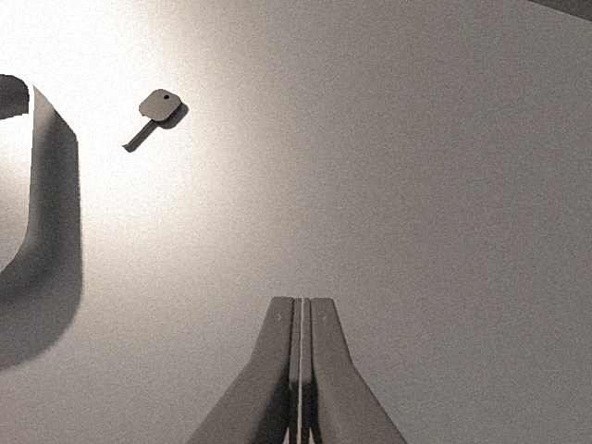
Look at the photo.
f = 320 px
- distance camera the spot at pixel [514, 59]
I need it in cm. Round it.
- Approx. 23 cm
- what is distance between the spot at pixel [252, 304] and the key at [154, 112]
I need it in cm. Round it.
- Approx. 15 cm
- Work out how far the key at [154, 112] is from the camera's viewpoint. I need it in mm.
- Approx. 217 mm
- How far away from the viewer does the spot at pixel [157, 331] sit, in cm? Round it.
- Approx. 16 cm
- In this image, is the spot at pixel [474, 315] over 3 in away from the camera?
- Yes
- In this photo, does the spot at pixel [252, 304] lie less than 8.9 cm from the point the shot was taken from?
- No
